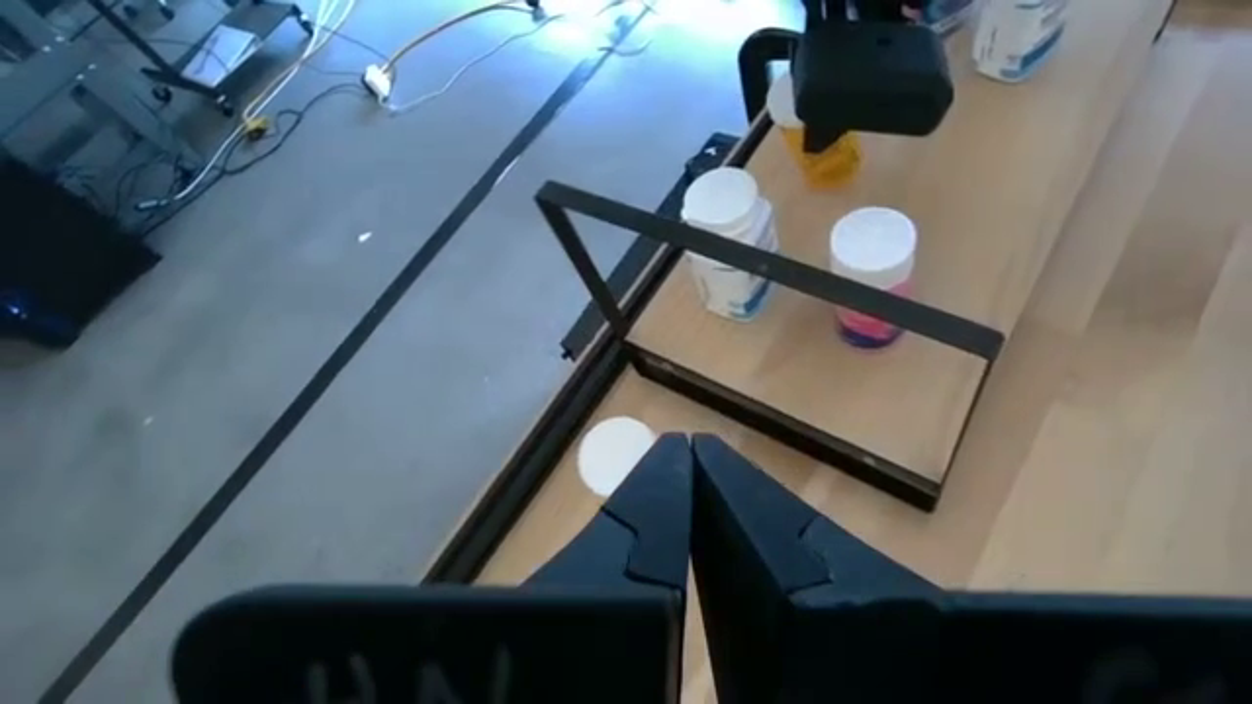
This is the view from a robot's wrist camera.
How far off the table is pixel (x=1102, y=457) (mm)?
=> Around 0 millimetres
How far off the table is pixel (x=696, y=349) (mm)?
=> Around 42 millimetres
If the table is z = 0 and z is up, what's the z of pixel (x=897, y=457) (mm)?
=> Around 43 millimetres
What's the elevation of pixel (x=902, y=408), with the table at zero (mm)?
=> Around 44 millimetres
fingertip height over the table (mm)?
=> Around 268 millimetres
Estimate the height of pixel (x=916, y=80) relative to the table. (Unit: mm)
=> Around 178 millimetres
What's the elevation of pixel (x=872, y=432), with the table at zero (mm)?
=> Around 42 millimetres
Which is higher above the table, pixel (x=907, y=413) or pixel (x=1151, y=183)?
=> Pixel (x=907, y=413)
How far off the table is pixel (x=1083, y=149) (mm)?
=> Around 48 millimetres
